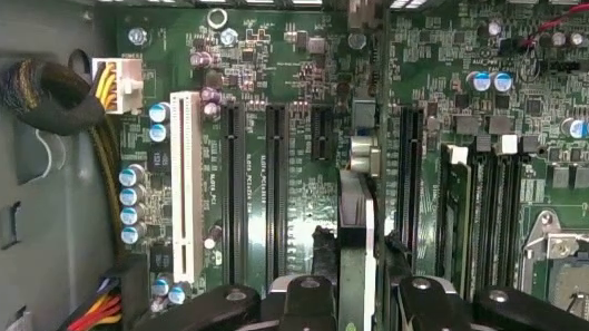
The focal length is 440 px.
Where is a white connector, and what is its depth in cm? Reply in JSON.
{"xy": [128, 85], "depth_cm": 18.3}
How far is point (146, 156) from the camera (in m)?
0.20
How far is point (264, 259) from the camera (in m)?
0.21
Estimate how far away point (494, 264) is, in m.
0.21
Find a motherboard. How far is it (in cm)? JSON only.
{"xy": [523, 157], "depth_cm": 19.1}
